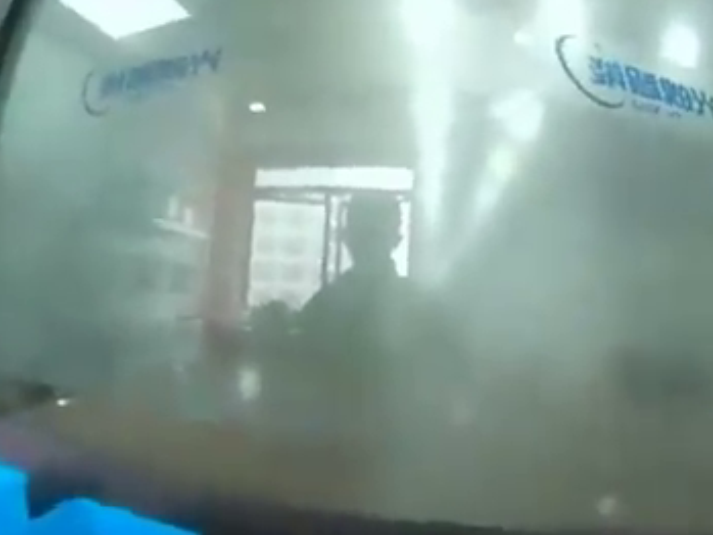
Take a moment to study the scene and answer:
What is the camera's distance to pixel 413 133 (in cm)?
45.3

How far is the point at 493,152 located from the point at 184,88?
378mm

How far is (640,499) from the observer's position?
37.8 cm

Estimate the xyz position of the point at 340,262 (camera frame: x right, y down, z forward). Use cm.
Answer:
(-1.7, -0.5, 45.3)

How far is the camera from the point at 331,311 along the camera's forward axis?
450mm

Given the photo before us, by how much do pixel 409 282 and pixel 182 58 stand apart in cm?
41.5

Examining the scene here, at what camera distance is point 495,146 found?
439mm

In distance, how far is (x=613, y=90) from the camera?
1.393ft

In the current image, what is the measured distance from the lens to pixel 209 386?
1.522 ft

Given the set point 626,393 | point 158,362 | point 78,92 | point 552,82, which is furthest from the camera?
point 78,92

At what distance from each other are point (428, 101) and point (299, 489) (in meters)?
0.46

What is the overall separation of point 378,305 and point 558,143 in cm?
27.1

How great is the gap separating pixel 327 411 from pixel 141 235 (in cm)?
31.1

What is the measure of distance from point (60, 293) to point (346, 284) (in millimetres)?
406

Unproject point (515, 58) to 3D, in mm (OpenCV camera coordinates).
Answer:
(191, -251, 444)

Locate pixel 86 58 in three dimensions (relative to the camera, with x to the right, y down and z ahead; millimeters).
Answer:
(-399, -363, 539)

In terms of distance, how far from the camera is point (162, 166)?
49.5 centimetres

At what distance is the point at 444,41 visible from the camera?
0.46 metres

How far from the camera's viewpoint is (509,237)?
43.0 centimetres

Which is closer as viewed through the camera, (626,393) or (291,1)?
(626,393)

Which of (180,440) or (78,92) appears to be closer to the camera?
(180,440)

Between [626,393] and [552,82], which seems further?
[552,82]

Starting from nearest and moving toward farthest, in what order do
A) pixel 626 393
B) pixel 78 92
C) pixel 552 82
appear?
pixel 626 393
pixel 552 82
pixel 78 92
